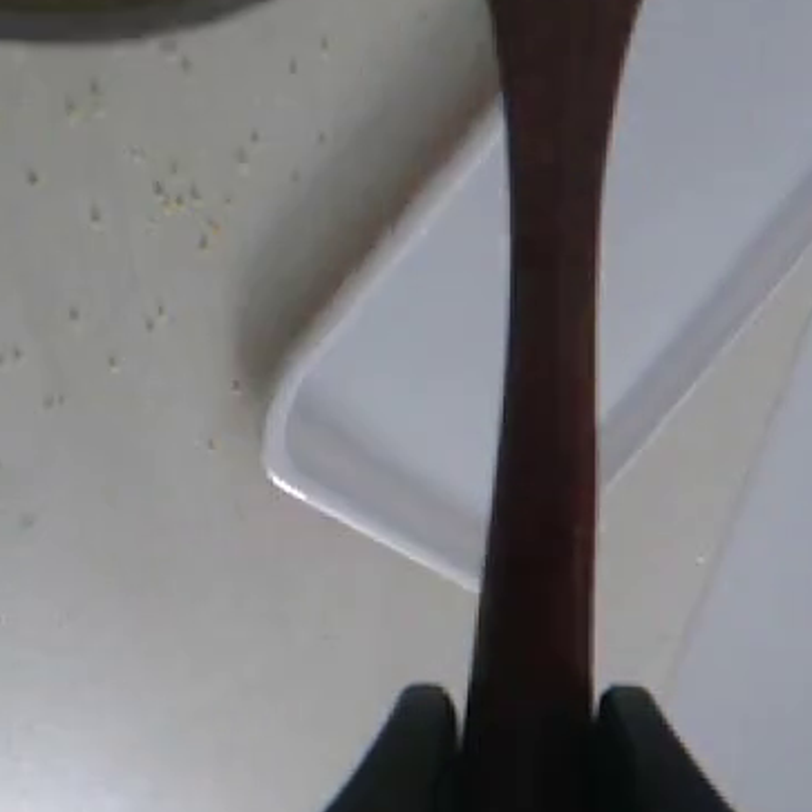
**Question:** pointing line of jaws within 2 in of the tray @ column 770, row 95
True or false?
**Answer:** false

